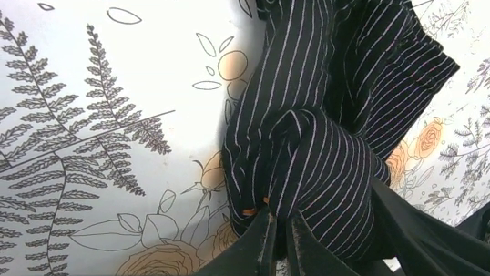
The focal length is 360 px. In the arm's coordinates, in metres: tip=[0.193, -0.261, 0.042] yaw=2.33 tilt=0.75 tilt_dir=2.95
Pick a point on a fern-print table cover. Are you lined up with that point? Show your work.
Fern-print table cover: pixel (130, 53)
Going straight down, the gripper lands at: (249, 191)
Error right in the picture: about -0.042 m
Error up in the picture: about 0.066 m
Picture right, in the arm's axes = (cos(yaw), sin(yaw)) = (cos(2.33), sin(2.33)) = (-0.688, 0.725)
Picture up, in the arm's axes = (-sin(yaw), cos(yaw)) = (-0.725, -0.688)
Move = error right * picture right + error up * picture up = -0.042 * (-0.688, 0.725) + 0.066 * (-0.725, -0.688) = (-0.019, -0.076) m
Target = tip + move = (0.193, -0.261) + (-0.019, -0.076) = (0.174, -0.337) m
Length of the move = sqrt((-0.019)^2 + (-0.076)^2) = 0.078 m
Lined up (within 0.02 m)? 0.078 >= 0.02, so no
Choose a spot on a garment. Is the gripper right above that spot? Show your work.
Garment: pixel (351, 69)
Going straight down, the gripper lands at: (249, 191)
Error right in the picture: about 0.035 m
Error up in the picture: about 0.056 m
Picture right, in the arm's axes = (cos(yaw), sin(yaw)) = (cos(2.33), sin(2.33)) = (-0.688, 0.725)
Picture up, in the arm's axes = (-sin(yaw), cos(yaw)) = (-0.725, -0.688)
Move = error right * picture right + error up * picture up = 0.035 * (-0.688, 0.725) + 0.056 * (-0.725, -0.688) = (-0.065, -0.013) m
Target = tip + move = (0.193, -0.261) + (-0.065, -0.013) = (0.128, -0.274) m
Length of the move = sqrt((-0.065)^2 + (-0.013)^2) = 0.066 m
Lined up (within 0.02 m)? 0.066 >= 0.02, so no
